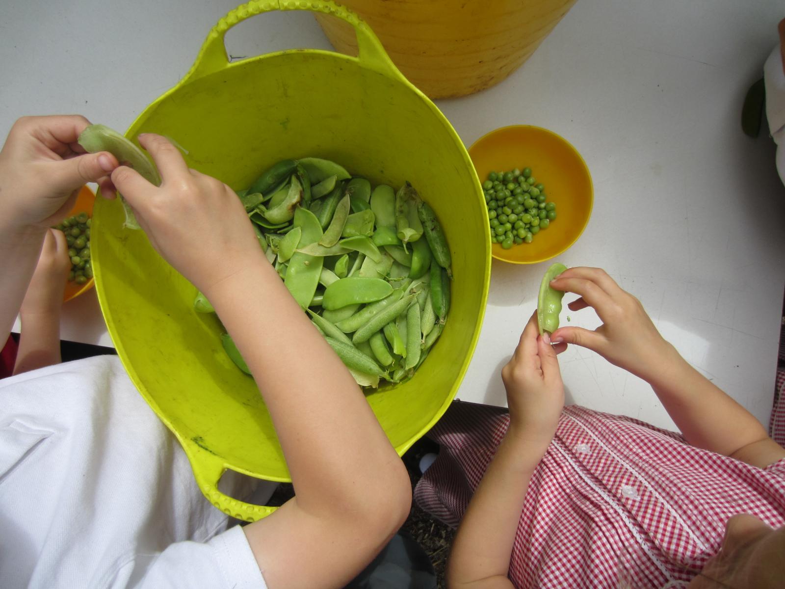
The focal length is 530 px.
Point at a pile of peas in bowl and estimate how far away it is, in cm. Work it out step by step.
Position in the image: (516, 206)
Edge pixels: (509, 171), (524, 243)
Size in pixels = √((524 - 509)² + (243 - 171)²) = 74 px
Real size ≈ 8.1 cm
Depth = focal length × real size / size in pixels = 530 × 8.1 / 74 = 58.0 cm
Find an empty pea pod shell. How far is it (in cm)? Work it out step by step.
Position in the image: (549, 300)
Edge pixels: (541, 334), (556, 262)
Size in pixels = √((556 - 541)² + (334 - 262)²) = 74 px
Real size ≈ 6.6 cm
Depth = focal length × real size / size in pixels = 530 × 6.6 / 74 = 47.3 cm
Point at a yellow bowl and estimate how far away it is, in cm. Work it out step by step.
Position in the image: (547, 172)
Edge pixels: (514, 125), (567, 247)
Size in pixels = √((567 - 514)² + (247 - 125)²) = 133 px
Real size ≈ 14.9 cm
Depth = focal length × real size / size in pixels = 530 × 14.9 / 133 = 59.4 cm
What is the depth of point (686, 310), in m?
0.58
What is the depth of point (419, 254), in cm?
54.0
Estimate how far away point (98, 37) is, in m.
0.60
